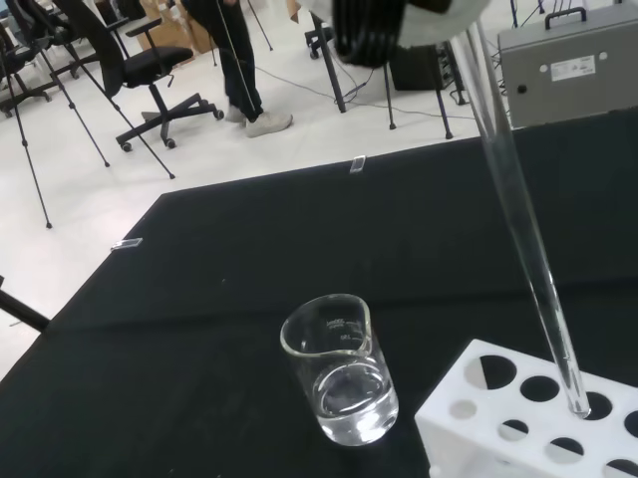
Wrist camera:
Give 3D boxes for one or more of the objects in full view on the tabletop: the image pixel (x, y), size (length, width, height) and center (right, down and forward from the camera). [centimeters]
1. glass beaker: [330, 343], [6.8, 6.5, 9.7], [1.8, 10.2, 46.3] cm

